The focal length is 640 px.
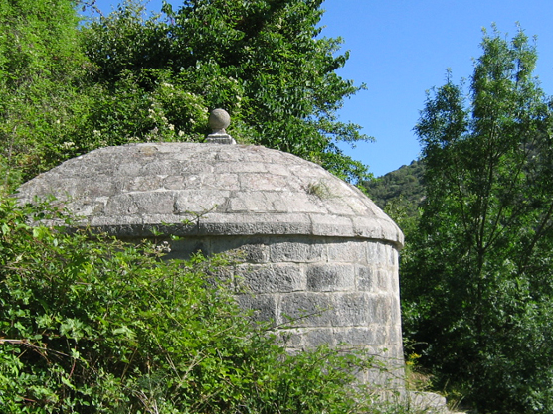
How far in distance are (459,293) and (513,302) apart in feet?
3.81

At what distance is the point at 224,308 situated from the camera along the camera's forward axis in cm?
396

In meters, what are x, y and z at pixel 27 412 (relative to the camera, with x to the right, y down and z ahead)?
(-1.16, 0.96, 3.02)

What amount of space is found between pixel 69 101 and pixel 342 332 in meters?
7.85

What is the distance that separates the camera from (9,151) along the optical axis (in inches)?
347

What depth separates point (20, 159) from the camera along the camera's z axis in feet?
28.4

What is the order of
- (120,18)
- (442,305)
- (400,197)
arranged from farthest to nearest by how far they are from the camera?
(400,197) > (120,18) > (442,305)

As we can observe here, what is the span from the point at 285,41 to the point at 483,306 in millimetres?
5932

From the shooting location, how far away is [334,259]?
4.81 meters

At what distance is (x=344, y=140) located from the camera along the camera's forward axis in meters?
14.0

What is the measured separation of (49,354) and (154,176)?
189 centimetres

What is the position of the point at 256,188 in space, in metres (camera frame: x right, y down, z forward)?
(-0.15, -0.14, 4.85)

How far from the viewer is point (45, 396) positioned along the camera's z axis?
3152 mm

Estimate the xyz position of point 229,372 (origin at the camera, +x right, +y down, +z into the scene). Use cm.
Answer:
(-27, 95, 370)

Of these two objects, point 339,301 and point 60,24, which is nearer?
point 339,301

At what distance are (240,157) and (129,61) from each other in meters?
7.88

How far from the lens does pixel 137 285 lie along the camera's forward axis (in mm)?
3462

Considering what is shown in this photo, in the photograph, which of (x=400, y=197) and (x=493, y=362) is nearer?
(x=493, y=362)

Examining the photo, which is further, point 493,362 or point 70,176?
point 493,362

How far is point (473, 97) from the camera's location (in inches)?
449

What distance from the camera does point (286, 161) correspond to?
5.48m

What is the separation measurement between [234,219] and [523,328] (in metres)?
6.17

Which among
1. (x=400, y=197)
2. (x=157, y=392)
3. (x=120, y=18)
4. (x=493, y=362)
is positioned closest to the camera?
(x=157, y=392)
